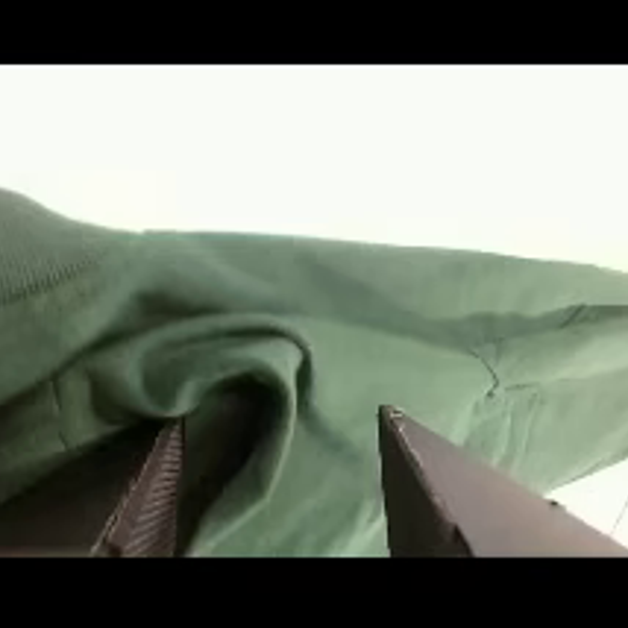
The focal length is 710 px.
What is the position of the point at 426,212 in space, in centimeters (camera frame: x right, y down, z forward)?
(4.0, -3.6, 25.3)

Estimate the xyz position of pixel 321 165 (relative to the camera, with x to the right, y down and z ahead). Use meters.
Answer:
(0.002, -0.044, 0.209)

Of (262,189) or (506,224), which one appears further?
(506,224)

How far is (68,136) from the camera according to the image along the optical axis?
0.155 meters

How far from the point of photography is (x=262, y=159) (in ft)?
0.634

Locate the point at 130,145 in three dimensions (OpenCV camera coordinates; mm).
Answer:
(-43, -40, 165)

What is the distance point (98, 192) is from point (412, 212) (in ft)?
0.391

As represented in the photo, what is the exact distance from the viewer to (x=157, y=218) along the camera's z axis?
0.584ft

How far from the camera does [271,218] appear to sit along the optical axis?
204mm

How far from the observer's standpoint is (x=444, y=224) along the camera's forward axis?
0.863 feet

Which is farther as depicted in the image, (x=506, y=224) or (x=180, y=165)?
(x=506, y=224)

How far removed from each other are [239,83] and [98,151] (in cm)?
4.1

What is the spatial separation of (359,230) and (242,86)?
7.0 cm

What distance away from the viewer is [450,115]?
9.41 inches

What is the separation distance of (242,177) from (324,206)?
1.37 inches

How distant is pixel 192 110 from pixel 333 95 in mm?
46

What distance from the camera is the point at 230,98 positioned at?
0.178 m

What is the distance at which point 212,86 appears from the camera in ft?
0.568

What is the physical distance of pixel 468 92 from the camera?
24.0cm

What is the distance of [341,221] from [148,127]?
77mm

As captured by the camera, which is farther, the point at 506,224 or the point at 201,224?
the point at 506,224
